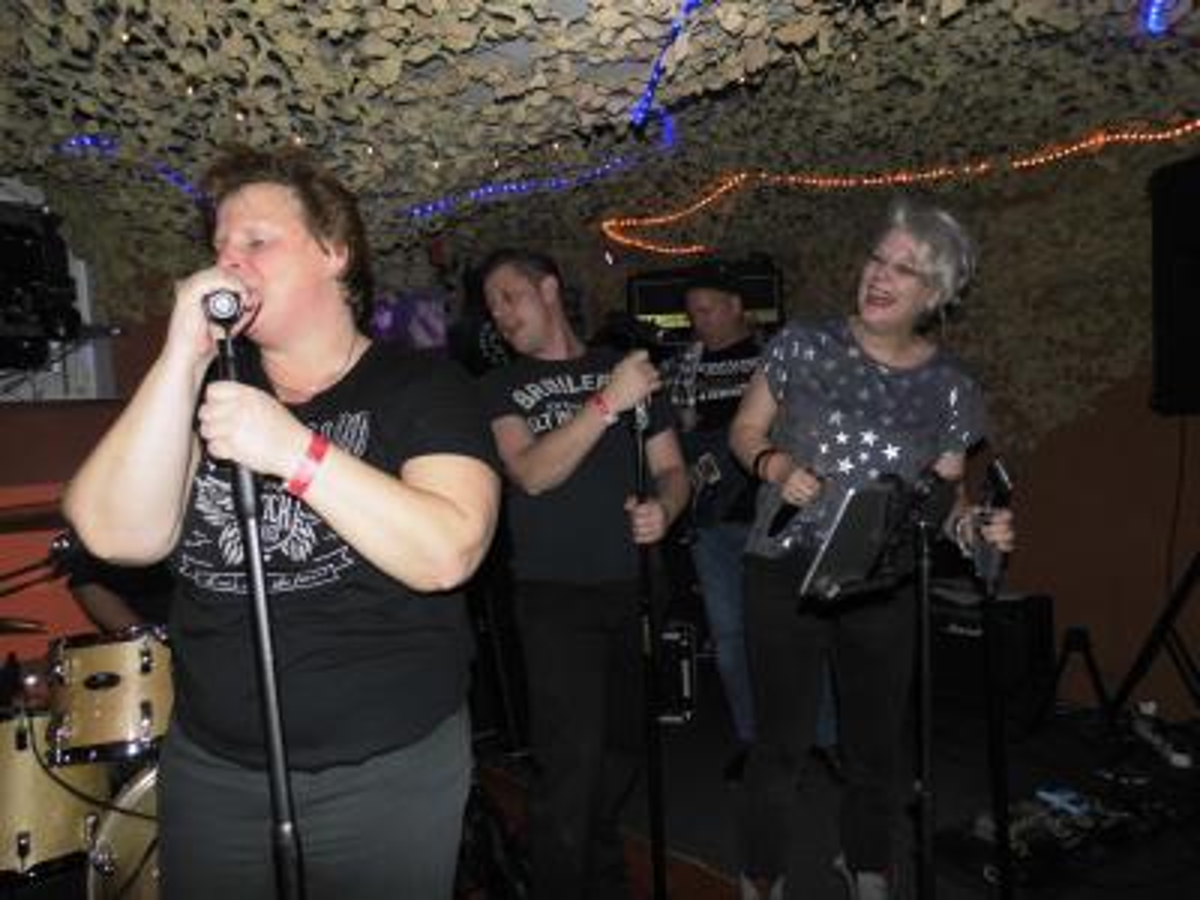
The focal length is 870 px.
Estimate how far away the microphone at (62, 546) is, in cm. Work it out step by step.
Edges: (62, 530), (62, 567)
Physical size across the view ≈ 9.1 cm
Apparent size = 567 - 530 = 37 px
Distance from the camera = focal length × physical size / apparent size = 870 × 9.1 / 37 = 214.0 cm
